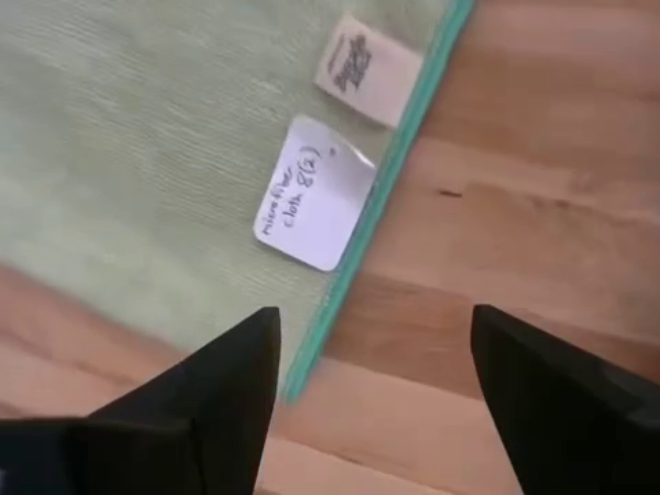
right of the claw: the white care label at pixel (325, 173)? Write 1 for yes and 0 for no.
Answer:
0
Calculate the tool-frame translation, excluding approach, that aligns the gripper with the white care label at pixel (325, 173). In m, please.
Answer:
left 0.016 m; up 0.022 m
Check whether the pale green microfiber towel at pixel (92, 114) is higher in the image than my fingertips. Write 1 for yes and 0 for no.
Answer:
1
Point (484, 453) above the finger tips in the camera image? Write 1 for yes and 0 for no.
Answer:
0
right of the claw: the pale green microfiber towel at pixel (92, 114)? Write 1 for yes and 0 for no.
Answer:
0
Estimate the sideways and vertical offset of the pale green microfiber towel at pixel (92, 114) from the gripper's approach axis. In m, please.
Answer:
left 0.112 m; up 0.044 m
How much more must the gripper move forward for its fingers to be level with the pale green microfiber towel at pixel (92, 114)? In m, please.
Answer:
~0.094 m
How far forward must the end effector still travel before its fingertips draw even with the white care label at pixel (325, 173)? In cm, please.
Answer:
~7.6 cm
